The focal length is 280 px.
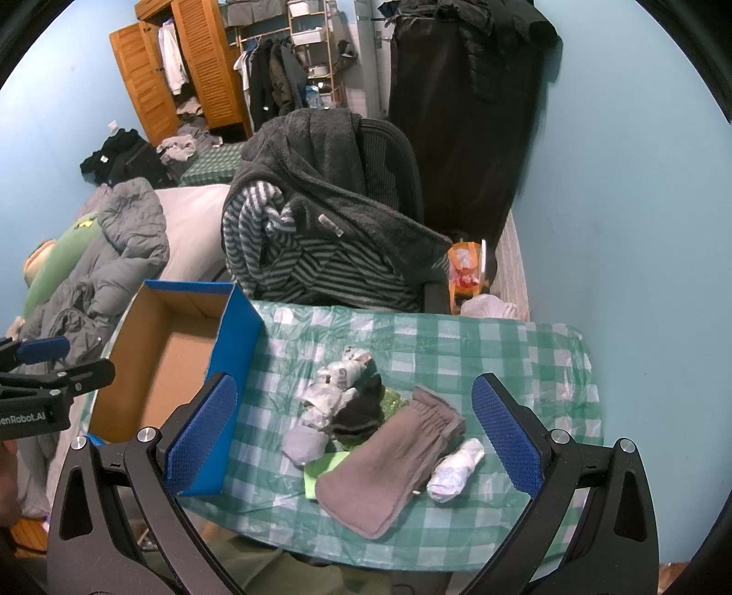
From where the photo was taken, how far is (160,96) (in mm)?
1615

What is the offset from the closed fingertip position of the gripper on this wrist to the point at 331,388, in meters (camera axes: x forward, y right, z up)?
(0.229, -0.031, -0.084)

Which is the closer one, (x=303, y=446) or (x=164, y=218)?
(x=303, y=446)

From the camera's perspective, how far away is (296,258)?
2.199ft

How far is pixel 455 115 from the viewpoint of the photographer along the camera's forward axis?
2.461 ft

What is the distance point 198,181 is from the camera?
1.619 meters

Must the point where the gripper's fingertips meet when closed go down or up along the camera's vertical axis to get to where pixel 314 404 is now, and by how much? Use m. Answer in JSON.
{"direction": "down", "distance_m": 0.105}

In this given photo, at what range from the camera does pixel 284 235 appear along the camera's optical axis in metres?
0.604

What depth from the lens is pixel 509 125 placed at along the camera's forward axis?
2.328ft

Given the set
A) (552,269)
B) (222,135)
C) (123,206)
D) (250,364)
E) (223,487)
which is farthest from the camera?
(222,135)

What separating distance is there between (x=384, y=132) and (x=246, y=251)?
0.392 meters

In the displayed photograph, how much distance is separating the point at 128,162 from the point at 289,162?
1.739 m

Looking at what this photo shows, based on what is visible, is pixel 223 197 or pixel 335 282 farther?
pixel 223 197

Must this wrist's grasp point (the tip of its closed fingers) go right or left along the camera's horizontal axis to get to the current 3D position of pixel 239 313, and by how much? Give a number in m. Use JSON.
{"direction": "left", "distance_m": 0.171}

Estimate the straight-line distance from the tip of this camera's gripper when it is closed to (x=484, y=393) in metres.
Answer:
0.059

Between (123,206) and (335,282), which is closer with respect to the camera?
(335,282)

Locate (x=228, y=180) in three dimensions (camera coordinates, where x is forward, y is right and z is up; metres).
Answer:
(1.564, -0.797, 0.740)

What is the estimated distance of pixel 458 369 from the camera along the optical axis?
1.292 feet

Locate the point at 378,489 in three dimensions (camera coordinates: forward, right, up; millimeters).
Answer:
(282, 28, -231)

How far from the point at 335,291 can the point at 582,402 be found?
0.581m

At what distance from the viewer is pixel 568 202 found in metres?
0.508

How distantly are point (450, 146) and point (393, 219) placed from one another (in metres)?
0.578

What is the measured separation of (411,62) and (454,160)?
0.399m

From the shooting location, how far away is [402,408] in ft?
1.090

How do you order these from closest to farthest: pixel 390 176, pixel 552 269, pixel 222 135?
pixel 390 176
pixel 552 269
pixel 222 135

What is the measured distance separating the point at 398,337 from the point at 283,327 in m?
0.190

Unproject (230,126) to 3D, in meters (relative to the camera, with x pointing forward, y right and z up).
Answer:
(1.997, -1.093, 1.507)
